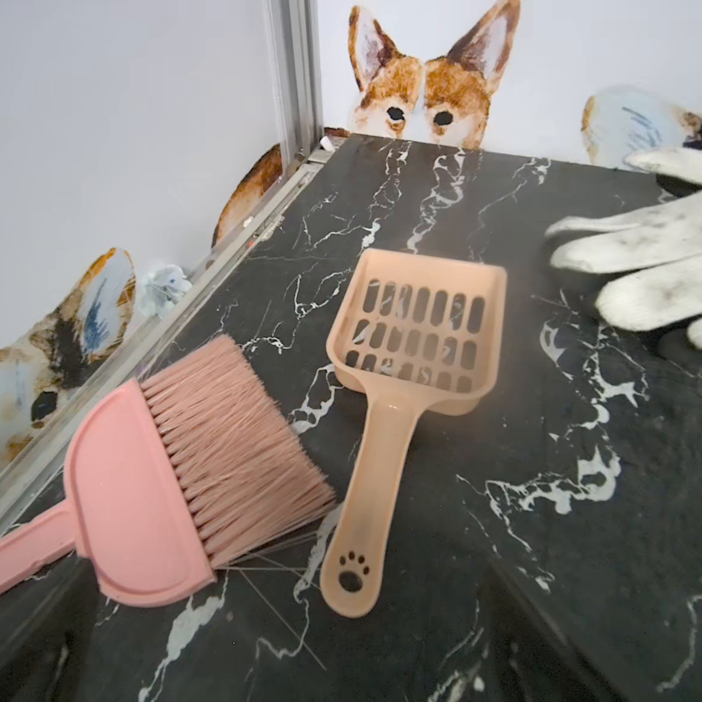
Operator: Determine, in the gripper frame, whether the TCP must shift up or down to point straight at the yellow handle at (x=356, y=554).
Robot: Down.
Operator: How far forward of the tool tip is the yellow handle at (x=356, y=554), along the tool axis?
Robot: 1.8 inches.
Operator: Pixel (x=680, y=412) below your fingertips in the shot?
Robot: No.
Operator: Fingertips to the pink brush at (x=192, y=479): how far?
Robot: 4.6 inches.
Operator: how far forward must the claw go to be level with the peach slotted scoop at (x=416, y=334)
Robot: 6.3 inches.
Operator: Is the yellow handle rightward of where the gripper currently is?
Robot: Yes.
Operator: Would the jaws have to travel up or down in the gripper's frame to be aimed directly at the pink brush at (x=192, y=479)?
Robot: Down.
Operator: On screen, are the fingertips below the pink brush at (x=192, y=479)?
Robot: Yes.
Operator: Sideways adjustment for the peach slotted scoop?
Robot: 2.9 inches right.
